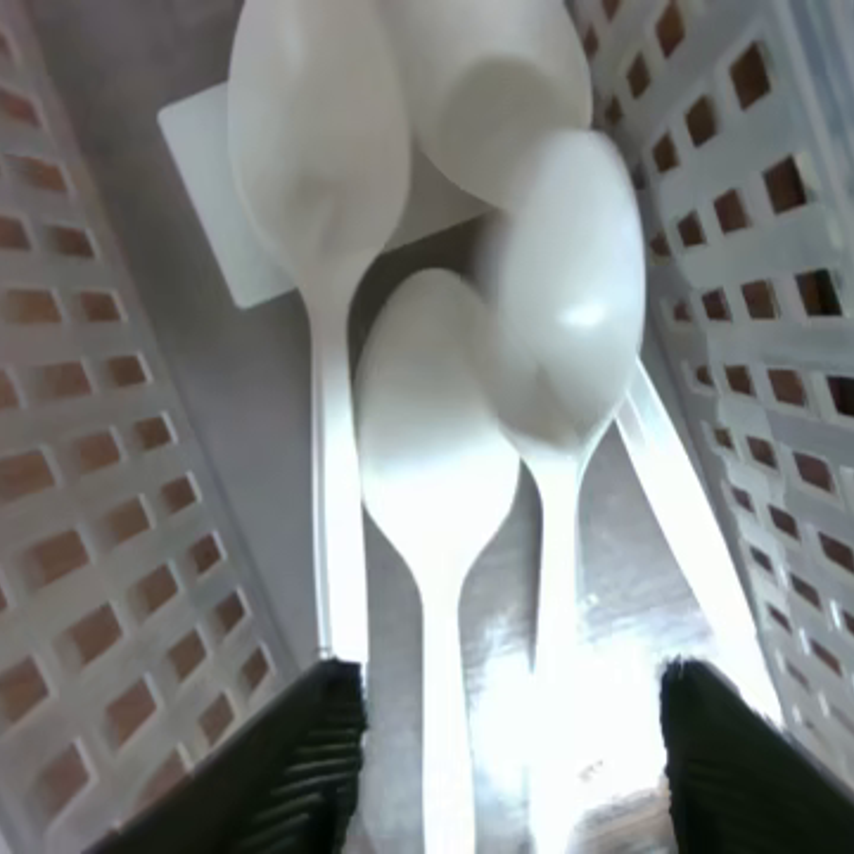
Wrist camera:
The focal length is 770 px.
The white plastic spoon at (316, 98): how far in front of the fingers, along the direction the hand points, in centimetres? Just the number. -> 8.9
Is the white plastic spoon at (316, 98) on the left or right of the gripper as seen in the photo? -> left
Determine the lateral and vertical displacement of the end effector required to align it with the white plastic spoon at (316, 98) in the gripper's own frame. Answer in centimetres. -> left by 3.5, up by 6.4
